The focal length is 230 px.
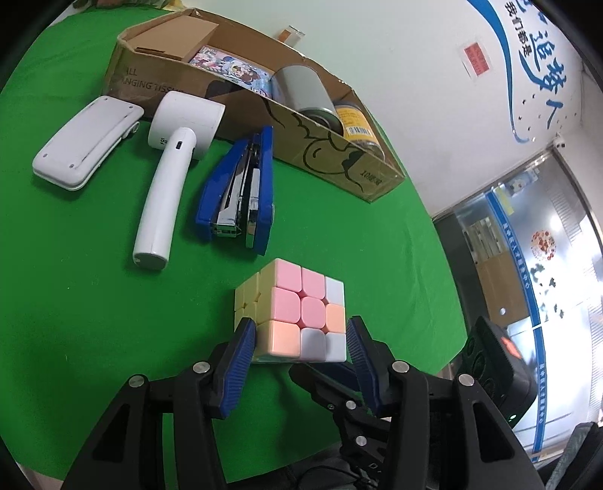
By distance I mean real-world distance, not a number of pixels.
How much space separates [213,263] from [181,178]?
0.071 m

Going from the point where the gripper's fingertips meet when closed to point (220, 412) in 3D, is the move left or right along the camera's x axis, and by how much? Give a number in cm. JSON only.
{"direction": "left", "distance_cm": 2.6}

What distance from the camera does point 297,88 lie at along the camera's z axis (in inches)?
9.77

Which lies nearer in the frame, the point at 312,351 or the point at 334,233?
the point at 312,351

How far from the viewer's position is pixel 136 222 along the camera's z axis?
14.0 cm

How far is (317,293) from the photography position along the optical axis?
13.6 centimetres

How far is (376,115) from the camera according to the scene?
1.140 meters

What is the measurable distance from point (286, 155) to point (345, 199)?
0.111 meters

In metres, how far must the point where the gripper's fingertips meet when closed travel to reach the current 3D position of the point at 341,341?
0.028

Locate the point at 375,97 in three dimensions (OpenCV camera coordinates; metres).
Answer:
(0.414, -0.923, 1.012)

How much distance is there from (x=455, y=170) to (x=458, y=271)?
121.2cm

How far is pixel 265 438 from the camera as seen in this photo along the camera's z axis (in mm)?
138

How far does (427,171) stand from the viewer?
1.719 meters

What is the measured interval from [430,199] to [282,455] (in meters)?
2.605

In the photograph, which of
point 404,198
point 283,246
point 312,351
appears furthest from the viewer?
point 404,198

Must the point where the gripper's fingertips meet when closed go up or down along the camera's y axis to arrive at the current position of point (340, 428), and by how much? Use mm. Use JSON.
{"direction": "down", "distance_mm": 75}

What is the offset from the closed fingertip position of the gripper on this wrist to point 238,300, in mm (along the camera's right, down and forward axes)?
(-44, -7, 28)

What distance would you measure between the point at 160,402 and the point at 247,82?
13.88 inches

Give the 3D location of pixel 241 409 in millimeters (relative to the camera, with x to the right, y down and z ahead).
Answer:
(-43, 106, 139)

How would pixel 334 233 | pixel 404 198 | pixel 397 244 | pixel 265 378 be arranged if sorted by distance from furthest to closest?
pixel 404 198 > pixel 397 244 > pixel 334 233 > pixel 265 378

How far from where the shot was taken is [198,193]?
0.599ft

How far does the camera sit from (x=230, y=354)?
0.277 ft

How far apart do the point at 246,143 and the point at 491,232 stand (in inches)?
112.49

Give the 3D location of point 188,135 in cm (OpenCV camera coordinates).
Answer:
(-9.3, -10.4, 15.3)

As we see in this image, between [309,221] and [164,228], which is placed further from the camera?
[309,221]

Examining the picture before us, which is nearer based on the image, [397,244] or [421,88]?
[397,244]

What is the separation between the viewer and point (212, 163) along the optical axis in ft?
0.661
